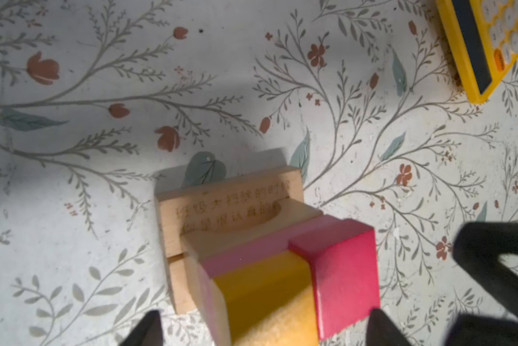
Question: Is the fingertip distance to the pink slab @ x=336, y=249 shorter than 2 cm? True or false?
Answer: false

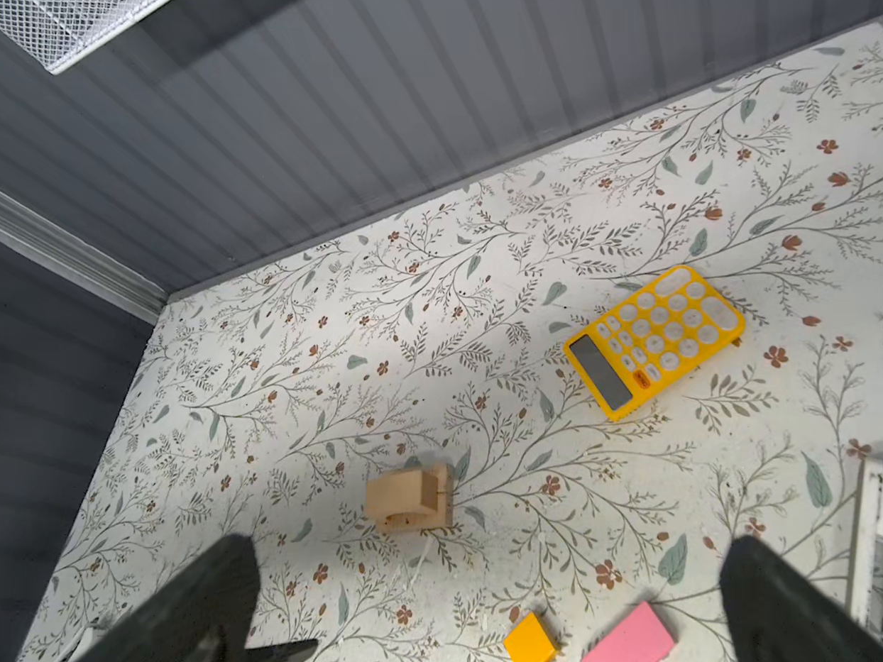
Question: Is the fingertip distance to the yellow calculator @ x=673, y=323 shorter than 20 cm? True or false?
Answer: false

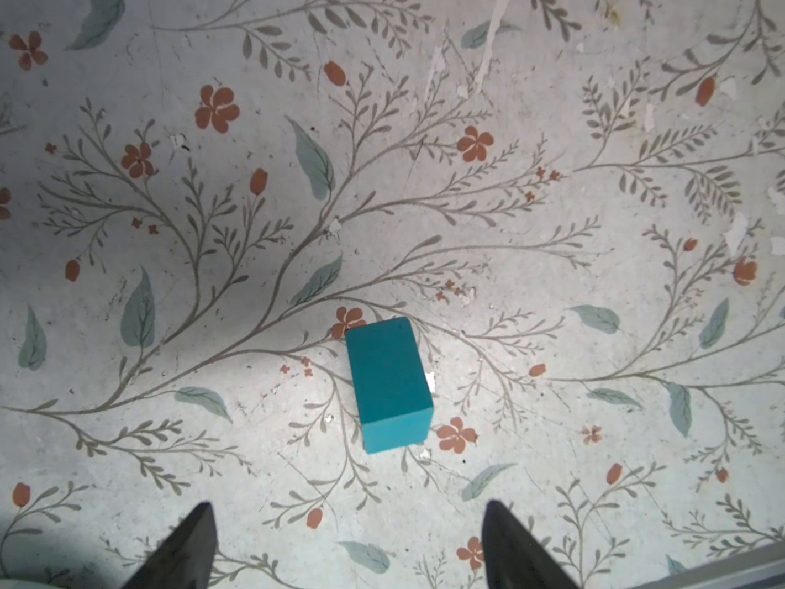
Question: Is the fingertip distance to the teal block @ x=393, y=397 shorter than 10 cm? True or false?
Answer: true

